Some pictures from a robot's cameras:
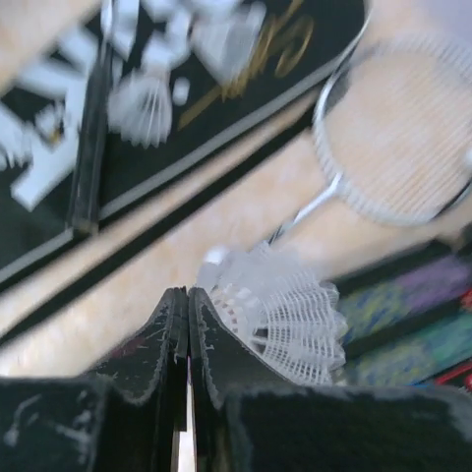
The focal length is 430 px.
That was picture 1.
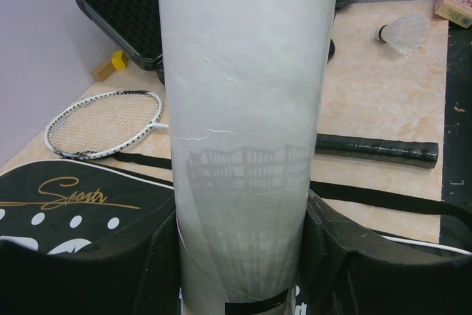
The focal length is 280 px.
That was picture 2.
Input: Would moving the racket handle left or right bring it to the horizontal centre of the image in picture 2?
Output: Left
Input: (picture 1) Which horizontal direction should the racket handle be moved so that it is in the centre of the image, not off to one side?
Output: Right
